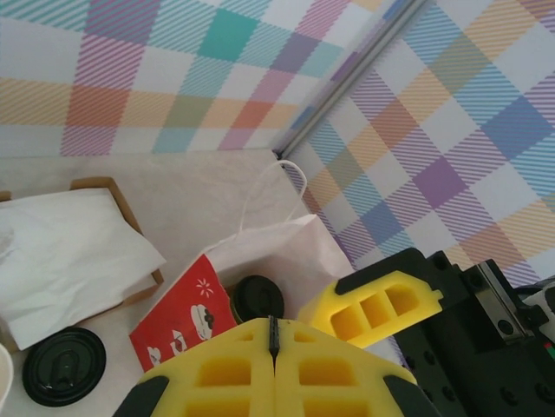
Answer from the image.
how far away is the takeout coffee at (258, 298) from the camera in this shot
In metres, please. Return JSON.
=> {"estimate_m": 0.527}
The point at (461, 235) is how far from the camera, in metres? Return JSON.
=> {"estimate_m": 0.744}
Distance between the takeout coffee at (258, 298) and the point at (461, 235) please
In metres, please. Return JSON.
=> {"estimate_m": 0.495}
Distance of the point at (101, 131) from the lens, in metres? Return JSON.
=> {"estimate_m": 0.615}
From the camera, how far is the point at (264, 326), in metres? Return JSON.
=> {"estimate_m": 0.084}
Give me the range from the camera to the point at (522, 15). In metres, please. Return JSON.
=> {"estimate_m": 0.619}
